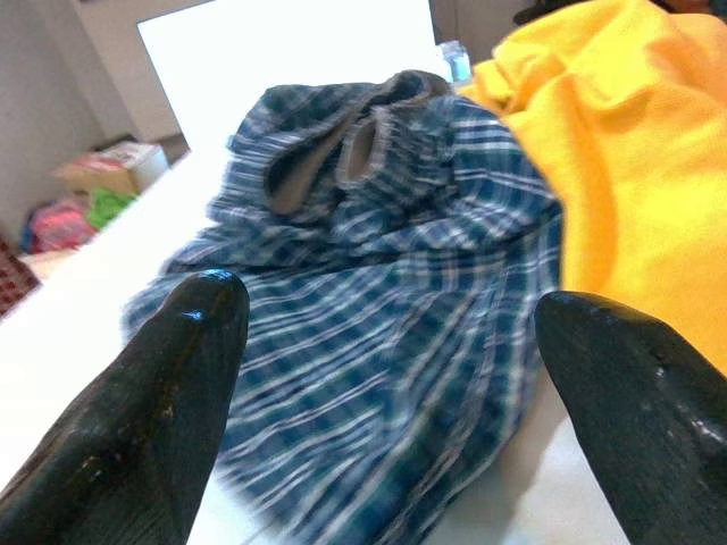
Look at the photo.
Q1. Tell me the distance from the viewpoint to the plaid cloth seen at 385,294. Use centimeters. Answer in JSON.
A1. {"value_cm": 23.2}

Q2. Next, the distance between the spot at pixel 576,168 and the plaid cloth seen at 385,294. Use centimeters. Answer in JSON.
A2. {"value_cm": 10.3}

Q3. how about the spot at pixel 542,243, is it farther than 10cm from the camera
Answer in JSON.
A3. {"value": true}

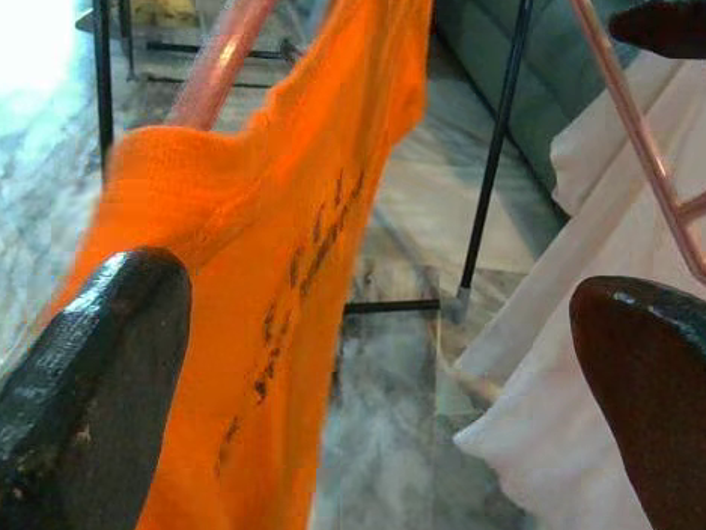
Q4. Tell me the distance from the viewpoint to the spot at pixel 330,485. Use centimeters. Answer in JSON.
A4. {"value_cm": 83.7}

Q5. Next, the distance between the spot at pixel 330,485 and the spot at pixel 369,399. Use centimeters. Answer in JSON.
A5. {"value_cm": 15.3}

Q6. how about the spot at pixel 666,48, is it farther than 15cm from the camera
Answer in JSON.
A6. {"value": true}

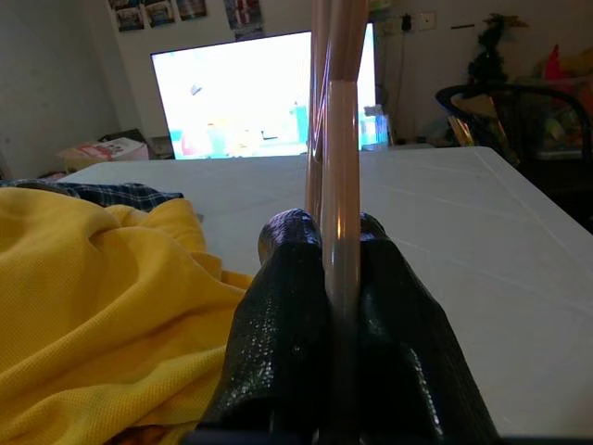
Q7. Tell me the distance from the viewpoint to the bar seen at 335,139. Use centimeters. Answer in JSON.
A7. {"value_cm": 7.2}

Q8. Next, the distance between the bar seen at 335,139 and the spot at pixel 195,307. Use centimeters. Answer in JSON.
A8. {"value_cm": 10.3}

Q9. how about the spot at pixel 359,336, is it farther than 3cm from the camera
Answer in JSON.
A9. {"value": true}

